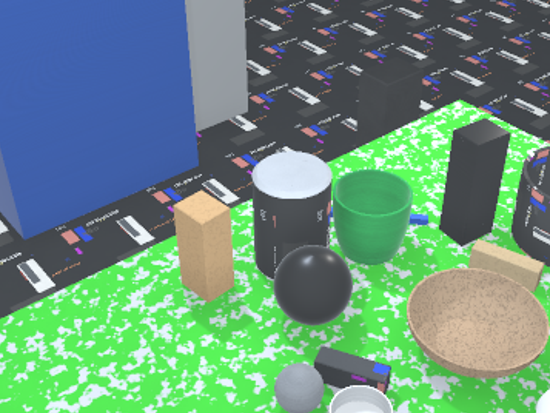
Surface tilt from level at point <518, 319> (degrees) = 45
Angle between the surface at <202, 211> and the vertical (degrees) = 89
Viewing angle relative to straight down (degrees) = 53
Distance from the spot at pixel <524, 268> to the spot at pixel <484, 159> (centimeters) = 11
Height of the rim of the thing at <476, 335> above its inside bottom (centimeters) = 4
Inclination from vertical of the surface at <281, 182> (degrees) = 89
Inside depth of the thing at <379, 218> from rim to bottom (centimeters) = 6
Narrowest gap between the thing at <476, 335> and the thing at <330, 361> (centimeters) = 3
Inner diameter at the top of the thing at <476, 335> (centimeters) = 12
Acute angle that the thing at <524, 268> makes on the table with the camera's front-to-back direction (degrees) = 56
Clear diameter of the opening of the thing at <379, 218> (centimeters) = 7
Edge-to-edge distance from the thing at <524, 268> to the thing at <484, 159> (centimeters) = 2
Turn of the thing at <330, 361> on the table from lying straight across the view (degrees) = 23
